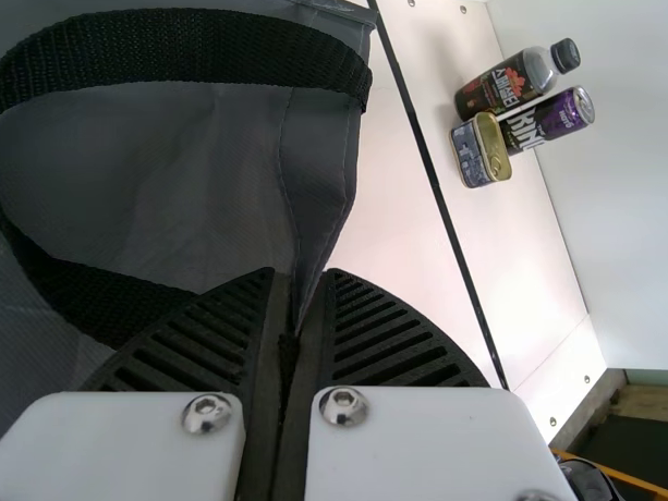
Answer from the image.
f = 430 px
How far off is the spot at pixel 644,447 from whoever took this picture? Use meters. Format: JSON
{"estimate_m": 1.762}
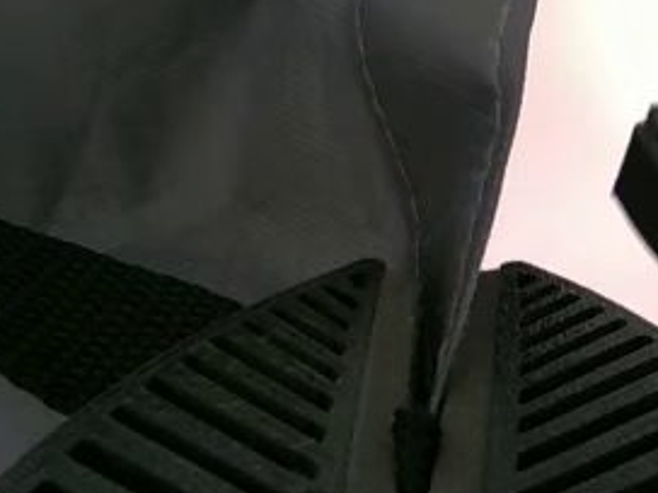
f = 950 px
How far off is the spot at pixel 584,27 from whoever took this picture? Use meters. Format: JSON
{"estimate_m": 0.487}
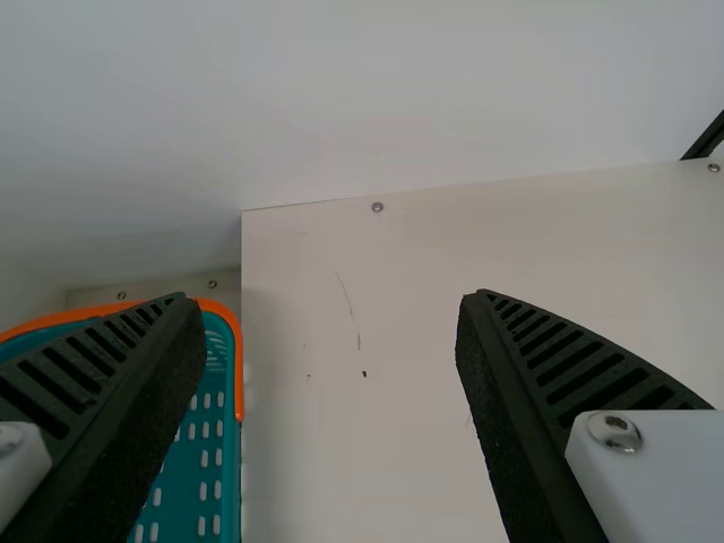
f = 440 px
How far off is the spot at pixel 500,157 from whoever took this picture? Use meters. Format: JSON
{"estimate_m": 0.532}
